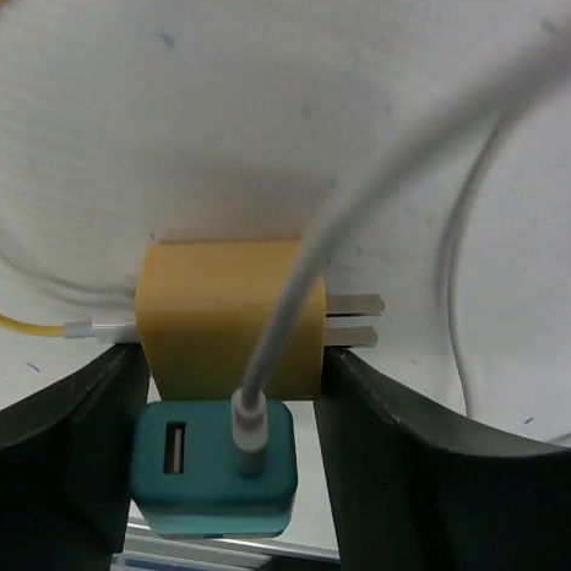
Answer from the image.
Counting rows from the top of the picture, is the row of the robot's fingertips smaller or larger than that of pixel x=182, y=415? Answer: The row number is smaller for the robot's fingertips.
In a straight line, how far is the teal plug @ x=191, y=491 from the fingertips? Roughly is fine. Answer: It's 5 centimeters.
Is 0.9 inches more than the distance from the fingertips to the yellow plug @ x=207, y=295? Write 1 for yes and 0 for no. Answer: 0
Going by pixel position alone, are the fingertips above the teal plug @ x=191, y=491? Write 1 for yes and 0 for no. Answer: 1.
